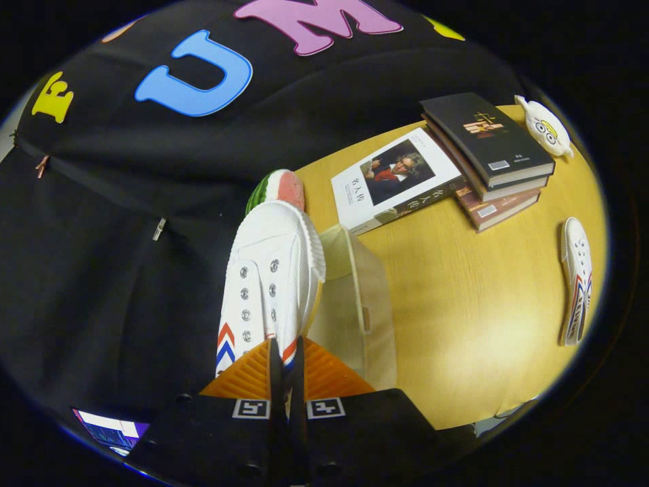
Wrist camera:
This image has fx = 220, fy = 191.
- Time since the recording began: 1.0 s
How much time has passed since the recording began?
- 1.0 s
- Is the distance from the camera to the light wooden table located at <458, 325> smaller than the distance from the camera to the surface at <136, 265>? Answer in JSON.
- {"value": true}
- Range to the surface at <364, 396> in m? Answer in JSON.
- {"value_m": 0.067}
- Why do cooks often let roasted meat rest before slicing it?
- Resting helps the meat hold on to its juices when it is cut.
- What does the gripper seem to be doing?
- Picking up or placing a white shoe
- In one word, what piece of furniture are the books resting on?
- Table
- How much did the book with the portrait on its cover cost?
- The photo doesn't show what the book cost, so I can't tell.
